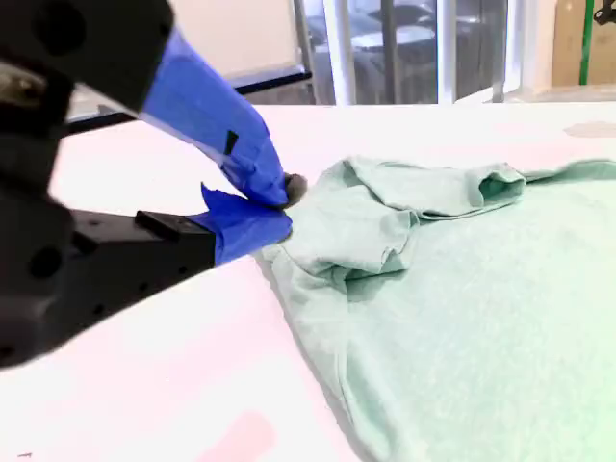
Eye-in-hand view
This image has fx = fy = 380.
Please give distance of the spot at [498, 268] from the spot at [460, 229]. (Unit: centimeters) about 3.4 cm
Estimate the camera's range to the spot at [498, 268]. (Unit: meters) about 0.146 m
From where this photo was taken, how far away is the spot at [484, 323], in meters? about 0.120 m
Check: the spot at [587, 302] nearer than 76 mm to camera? nope
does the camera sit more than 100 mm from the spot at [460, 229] yep
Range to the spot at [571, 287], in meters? about 0.129 m
